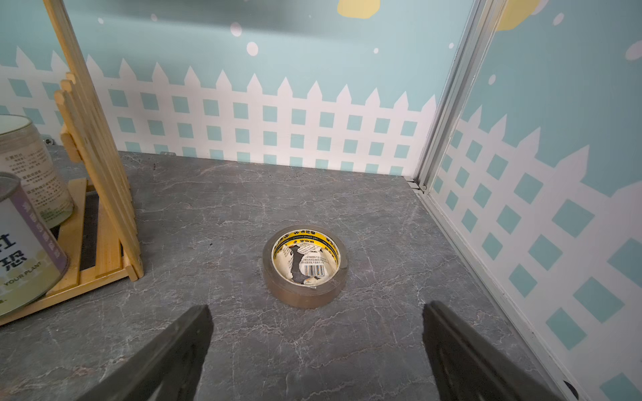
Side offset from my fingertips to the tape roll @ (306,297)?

About 1.1 centimeters left, I think.

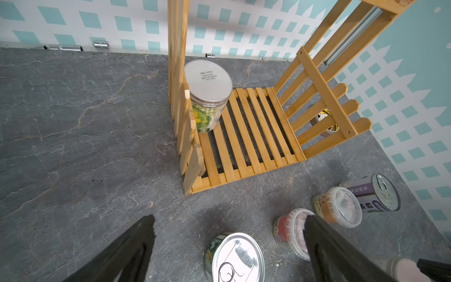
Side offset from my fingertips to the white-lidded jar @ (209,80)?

About 3.0 centimeters left, I think.

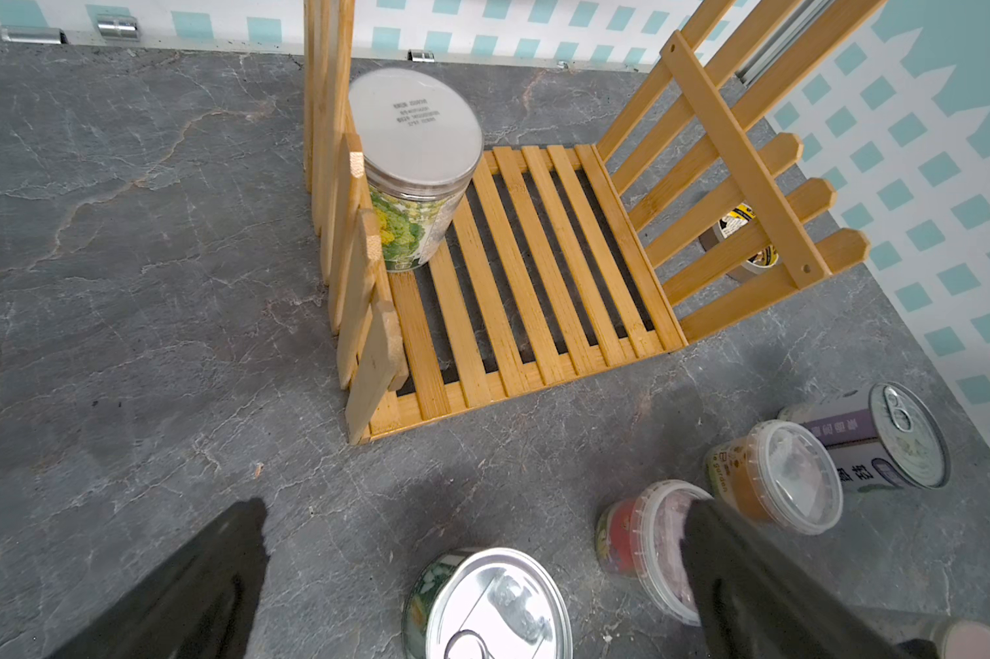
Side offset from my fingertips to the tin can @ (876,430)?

About 30.2 centimeters right, I think.

